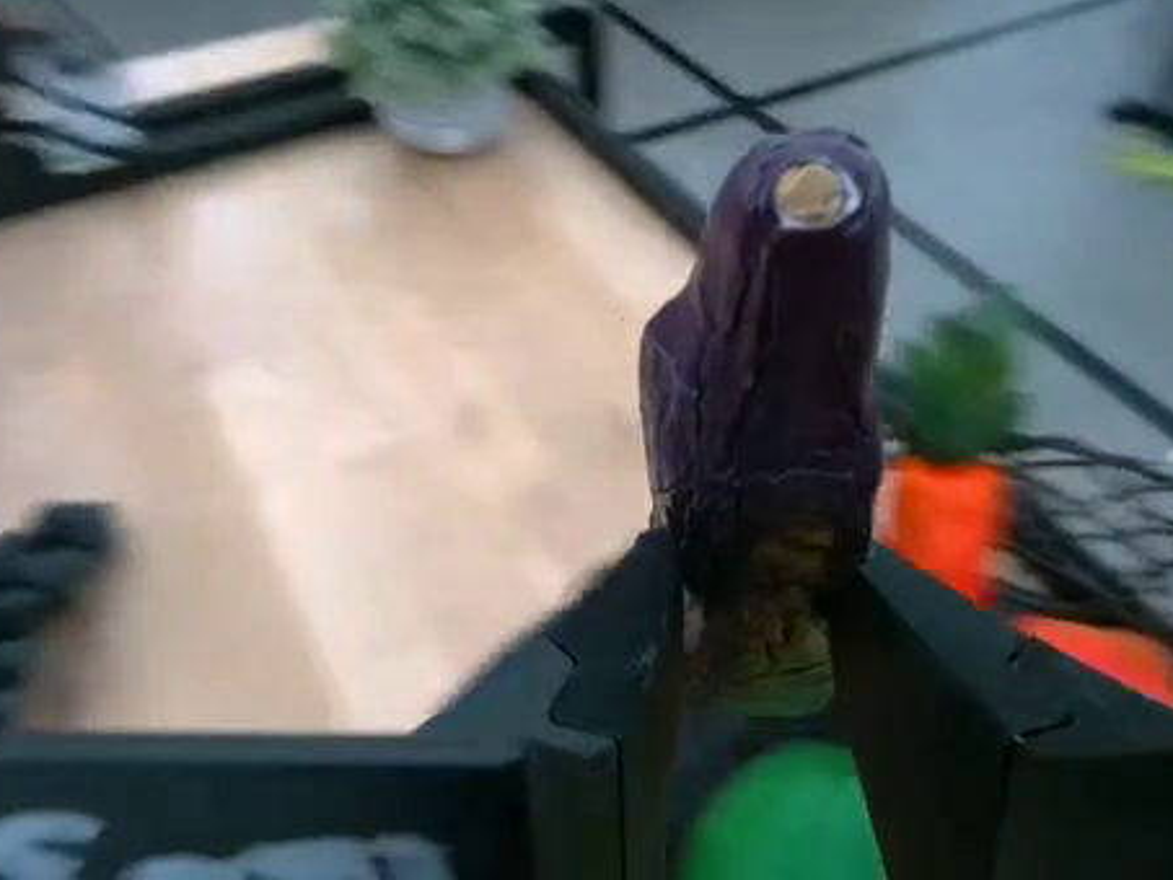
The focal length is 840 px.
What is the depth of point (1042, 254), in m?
1.875
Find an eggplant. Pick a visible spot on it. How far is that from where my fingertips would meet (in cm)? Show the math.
Where the fingertips would meet: pixel (750, 561), depth: about 10.9 cm
Eggplant: pixel (759, 337), depth: about 7.9 cm
Ahead = object depth - fingertip depth = 7.9 - 10.9 = -3.0 cm
Right of the fingertips: about -0.2 cm
Down from the fingertips: about -2.6 cm
Distance = sqrt(ahead^2 + right^2 + down^2) = sqrt((-3.0)^2 + (-0.2)^2 + (-2.6)^2) = 4.0 cm
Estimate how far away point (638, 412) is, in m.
0.450
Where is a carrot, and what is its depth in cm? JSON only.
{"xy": [951, 500], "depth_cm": 28.8}
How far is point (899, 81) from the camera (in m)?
2.352
